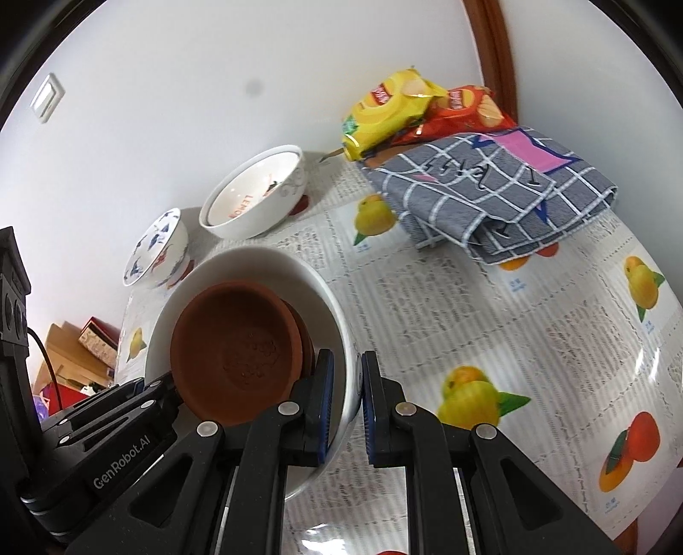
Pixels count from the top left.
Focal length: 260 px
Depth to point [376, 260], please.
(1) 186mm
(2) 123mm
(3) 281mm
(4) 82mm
3
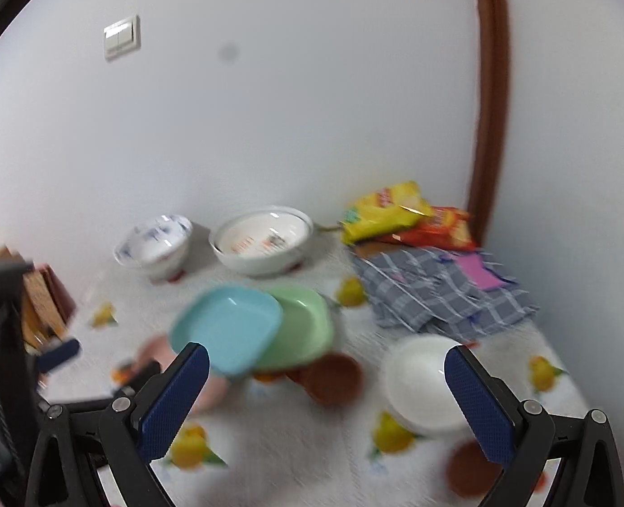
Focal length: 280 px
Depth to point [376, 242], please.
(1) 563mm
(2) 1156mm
1
